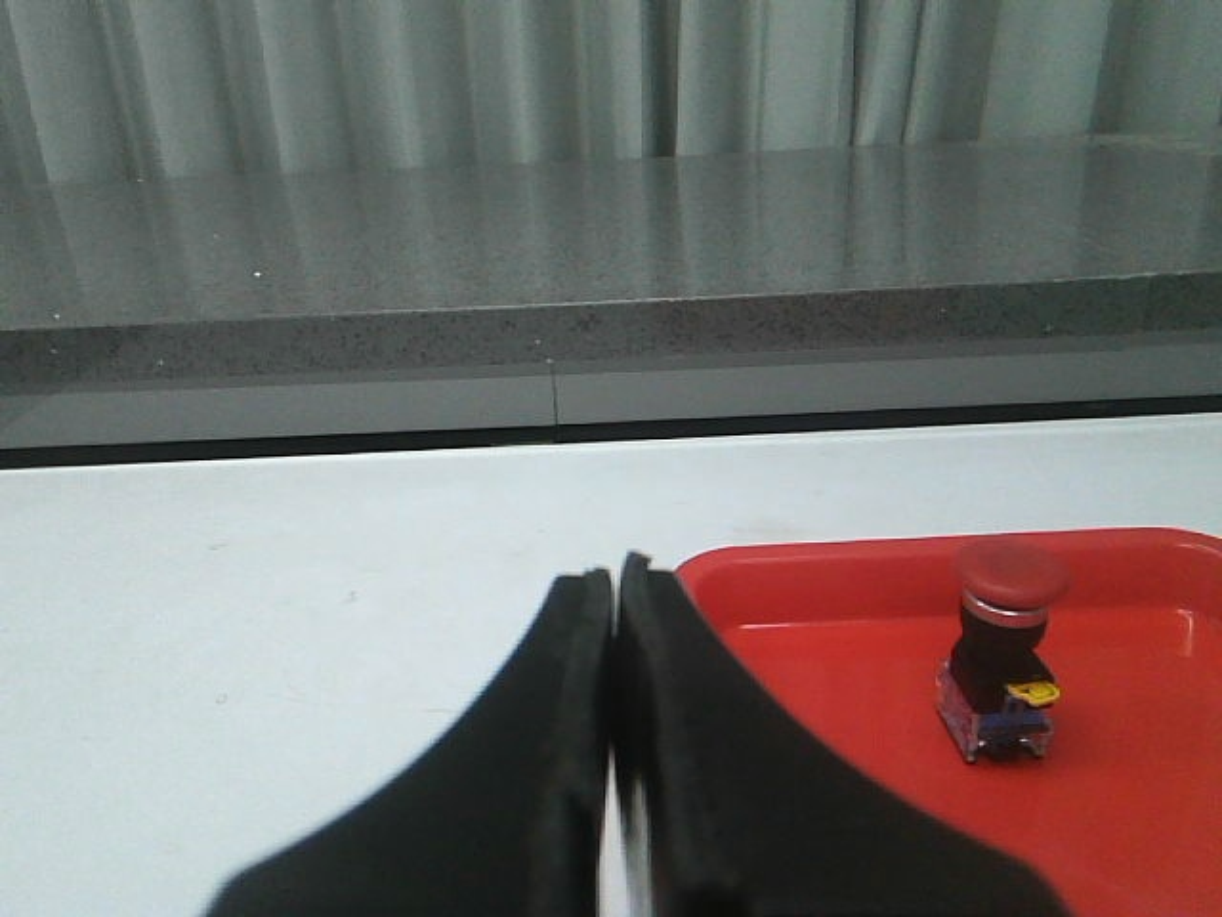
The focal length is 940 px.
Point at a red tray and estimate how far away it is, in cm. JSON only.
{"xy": [842, 629], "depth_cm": 43.1}
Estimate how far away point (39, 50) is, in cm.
104.9
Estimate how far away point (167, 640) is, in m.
0.447
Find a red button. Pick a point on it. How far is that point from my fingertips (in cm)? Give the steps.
Where the fingertips would meet: at (608, 687), depth ≈ 11.6 cm
Red button: at (1016, 574), depth ≈ 33.3 cm
Forward = object depth - fingertip depth = 33.3 - 11.6 = 21.7 cm
Right of the fingertips ≈ 14.3 cm
Down from the fingertips ≈ 2.1 cm
Total distance = √(forward² + right² + down²) = √(21.7² + 14.3² + 2.1²) = 26.1 cm
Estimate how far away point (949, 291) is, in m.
0.591
